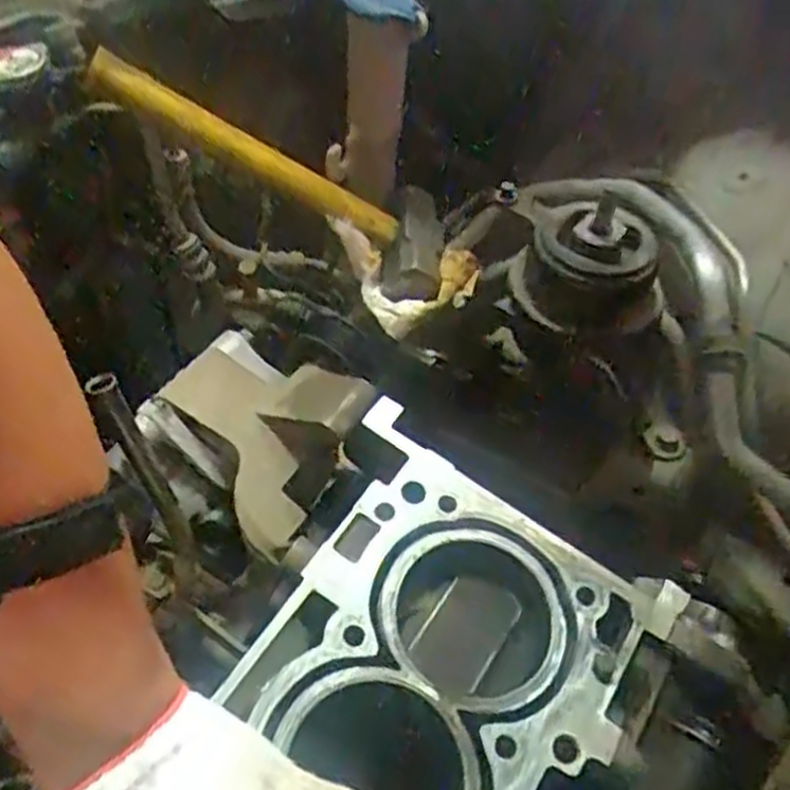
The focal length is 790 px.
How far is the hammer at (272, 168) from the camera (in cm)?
55.8
